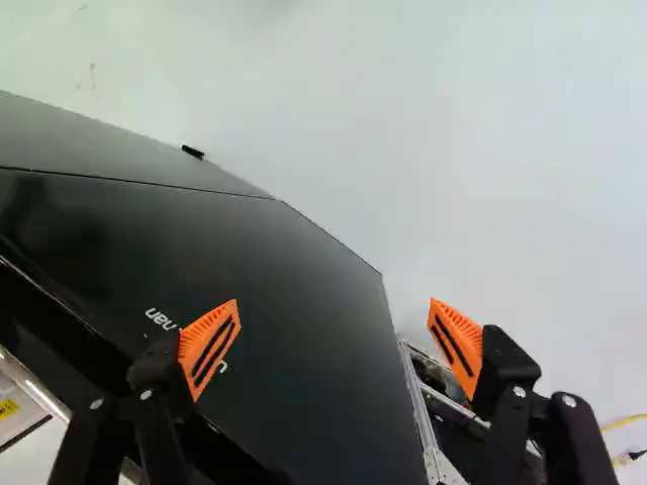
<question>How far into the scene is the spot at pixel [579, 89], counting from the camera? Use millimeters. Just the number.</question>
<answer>723</answer>
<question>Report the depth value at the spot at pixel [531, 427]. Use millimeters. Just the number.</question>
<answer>100</answer>
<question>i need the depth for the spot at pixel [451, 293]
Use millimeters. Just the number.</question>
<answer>867</answer>
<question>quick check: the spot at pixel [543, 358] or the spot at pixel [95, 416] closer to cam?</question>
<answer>spot at pixel [95, 416]</answer>
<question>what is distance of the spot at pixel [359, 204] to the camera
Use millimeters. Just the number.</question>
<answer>869</answer>
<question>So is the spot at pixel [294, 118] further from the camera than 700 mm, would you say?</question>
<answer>Yep</answer>
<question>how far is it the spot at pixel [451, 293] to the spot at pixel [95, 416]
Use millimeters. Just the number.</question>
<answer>939</answer>
